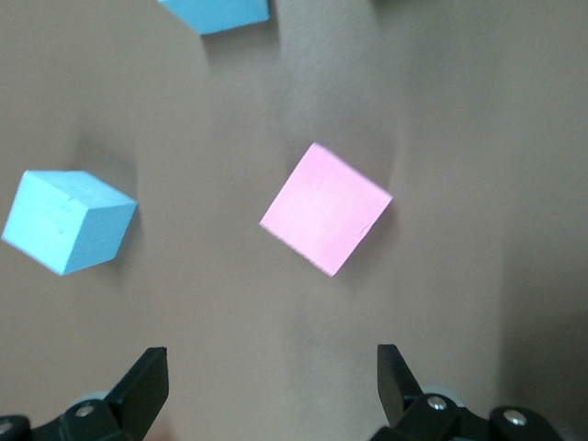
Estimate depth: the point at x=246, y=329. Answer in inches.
12.2
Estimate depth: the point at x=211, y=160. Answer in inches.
11.7
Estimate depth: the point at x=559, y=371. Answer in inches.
10.4
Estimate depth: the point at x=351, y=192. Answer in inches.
8.7
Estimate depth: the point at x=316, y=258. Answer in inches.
9.1
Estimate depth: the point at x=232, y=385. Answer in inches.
12.6
